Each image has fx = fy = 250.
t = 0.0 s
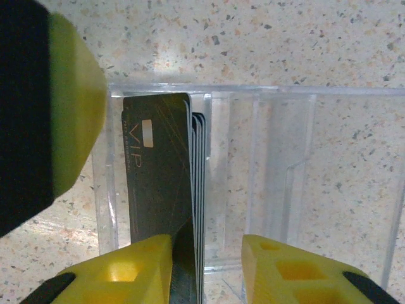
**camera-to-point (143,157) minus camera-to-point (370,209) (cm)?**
approx. -6.0 centimeters

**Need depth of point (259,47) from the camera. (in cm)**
approx. 12.9 centimeters

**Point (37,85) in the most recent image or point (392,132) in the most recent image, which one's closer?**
point (37,85) in the most recent image

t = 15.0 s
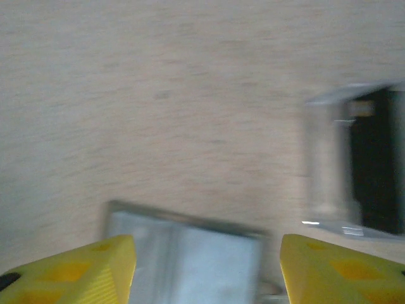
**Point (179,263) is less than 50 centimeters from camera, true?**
yes

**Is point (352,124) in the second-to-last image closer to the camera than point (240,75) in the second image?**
yes

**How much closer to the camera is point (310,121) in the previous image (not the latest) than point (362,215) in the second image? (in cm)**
4.1 centimeters

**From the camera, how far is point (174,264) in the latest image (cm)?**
approx. 21.6 centimeters

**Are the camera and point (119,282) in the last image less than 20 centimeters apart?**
yes

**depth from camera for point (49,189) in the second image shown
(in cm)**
approx. 25.7 centimeters

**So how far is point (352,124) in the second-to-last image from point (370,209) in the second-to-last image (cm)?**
approx. 5.8 centimeters

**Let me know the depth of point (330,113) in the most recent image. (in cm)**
approx. 20.9 centimeters

